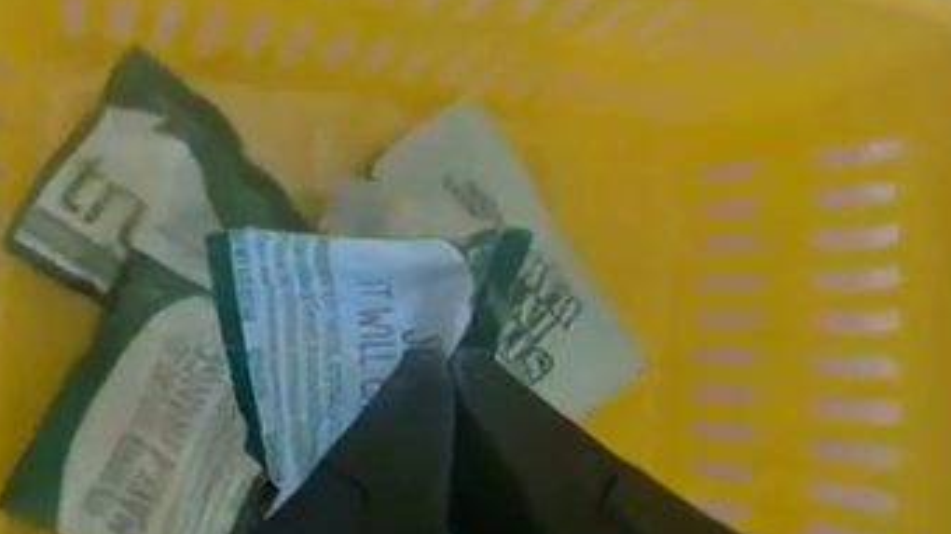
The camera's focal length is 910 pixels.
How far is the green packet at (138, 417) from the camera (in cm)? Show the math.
Real size ≈ 3.4 cm
Edges: (67, 378), (258, 483)
Size in pixels = sqrt((258 - 67)^2 + (483 - 378)^2) = 218 px
Depth = focal length * real size / size in pixels = 910 * 3.4 / 218 = 14.2 cm
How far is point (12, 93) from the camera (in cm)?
13.5
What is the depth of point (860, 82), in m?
0.145
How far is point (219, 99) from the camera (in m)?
0.154
